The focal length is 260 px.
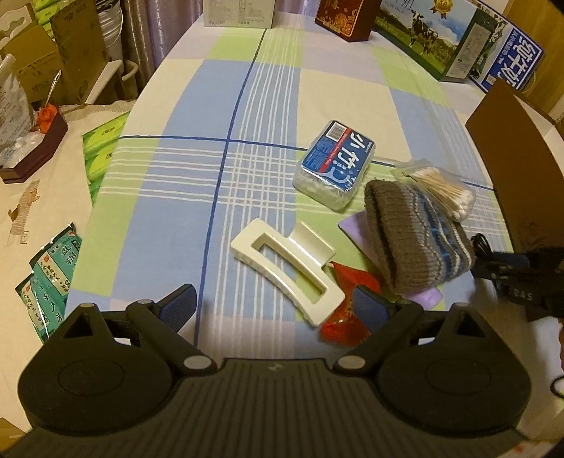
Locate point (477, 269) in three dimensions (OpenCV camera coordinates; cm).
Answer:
(21.2, 4.8, 21.3)

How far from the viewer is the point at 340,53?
1.258ft

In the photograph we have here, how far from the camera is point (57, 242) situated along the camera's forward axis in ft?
1.366

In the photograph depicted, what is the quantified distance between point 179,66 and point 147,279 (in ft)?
0.999

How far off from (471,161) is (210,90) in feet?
1.254

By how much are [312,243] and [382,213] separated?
55mm

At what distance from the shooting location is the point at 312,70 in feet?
1.115

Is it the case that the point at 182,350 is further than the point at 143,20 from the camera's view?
No

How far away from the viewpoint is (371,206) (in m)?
0.184

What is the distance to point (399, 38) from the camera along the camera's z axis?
17.06 inches

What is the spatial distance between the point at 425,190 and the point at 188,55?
1.241 ft

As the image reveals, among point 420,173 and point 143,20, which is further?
point 143,20

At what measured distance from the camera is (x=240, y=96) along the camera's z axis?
0.960ft

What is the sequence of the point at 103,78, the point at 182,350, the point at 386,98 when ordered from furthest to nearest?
1. the point at 103,78
2. the point at 386,98
3. the point at 182,350

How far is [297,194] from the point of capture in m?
0.239

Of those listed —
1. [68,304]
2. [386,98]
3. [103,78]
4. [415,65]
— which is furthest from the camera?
[103,78]

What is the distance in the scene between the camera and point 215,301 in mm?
186

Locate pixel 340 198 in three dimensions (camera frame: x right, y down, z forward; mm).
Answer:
(56, -22, 220)

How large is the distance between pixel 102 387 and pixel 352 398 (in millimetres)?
58

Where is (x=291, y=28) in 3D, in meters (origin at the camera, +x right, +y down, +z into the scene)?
(0.032, -0.387, 0.414)

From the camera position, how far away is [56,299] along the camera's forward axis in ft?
1.177

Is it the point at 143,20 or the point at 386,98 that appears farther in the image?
the point at 143,20

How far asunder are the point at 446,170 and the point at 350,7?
354mm
